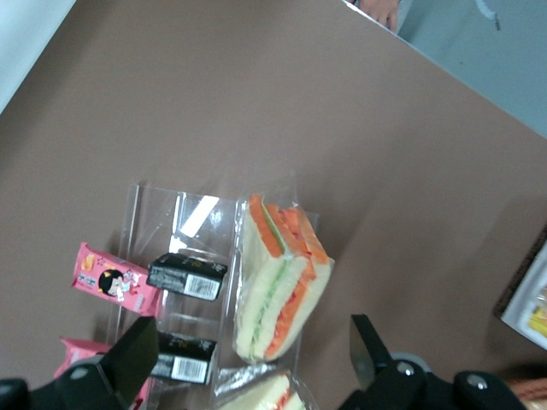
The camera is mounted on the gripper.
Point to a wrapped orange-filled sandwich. (x=280, y=285)
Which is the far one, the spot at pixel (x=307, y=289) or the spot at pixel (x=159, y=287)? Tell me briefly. The farther one is the spot at pixel (x=159, y=287).
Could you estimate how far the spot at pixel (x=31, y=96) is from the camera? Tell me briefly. Roughly 47.2 cm from the viewpoint.
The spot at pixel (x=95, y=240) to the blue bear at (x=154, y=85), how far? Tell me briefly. This photo doesn't show any blue bear.
